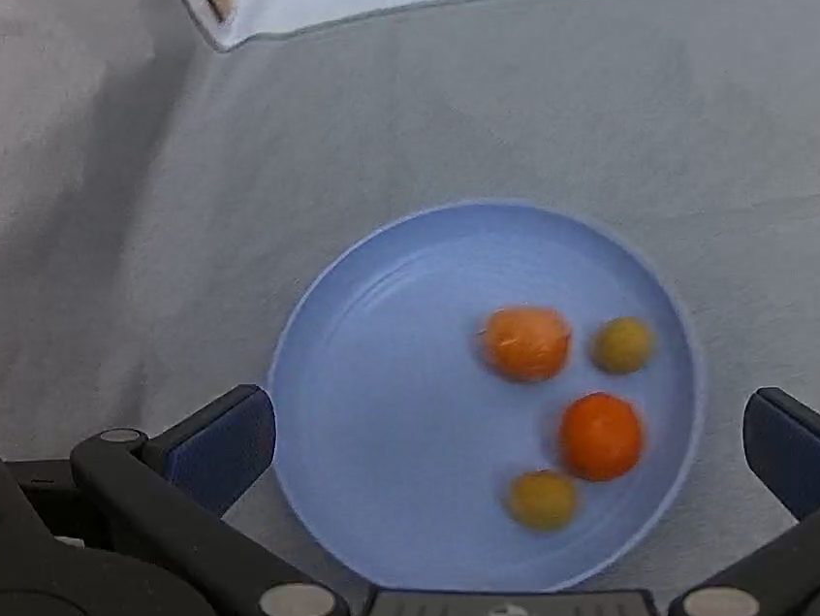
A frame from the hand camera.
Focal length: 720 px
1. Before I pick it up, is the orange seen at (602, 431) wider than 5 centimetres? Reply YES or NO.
NO
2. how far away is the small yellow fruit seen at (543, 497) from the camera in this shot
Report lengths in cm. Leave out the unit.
29
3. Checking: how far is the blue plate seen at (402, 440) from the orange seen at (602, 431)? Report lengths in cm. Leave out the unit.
10
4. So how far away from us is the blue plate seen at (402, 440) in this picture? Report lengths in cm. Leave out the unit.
32
